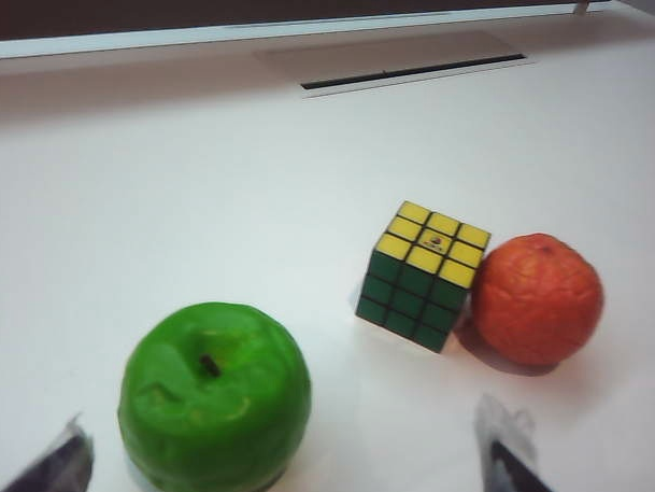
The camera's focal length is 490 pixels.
<question>From the gripper's fingertips, what is the position of the apple, in centimeters? Axes: x right, y forward, z up.</question>
<answer>(-3.2, 8.4, -1.4)</answer>
